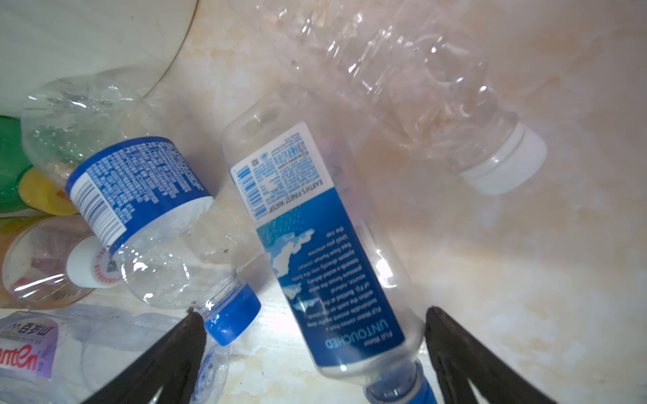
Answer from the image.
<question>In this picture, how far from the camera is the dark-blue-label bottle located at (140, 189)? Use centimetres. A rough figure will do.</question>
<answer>11</answer>
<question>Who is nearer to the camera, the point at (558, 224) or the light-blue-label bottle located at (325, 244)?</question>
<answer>light-blue-label bottle located at (325, 244)</answer>
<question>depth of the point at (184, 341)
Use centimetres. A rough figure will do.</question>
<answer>8</answer>
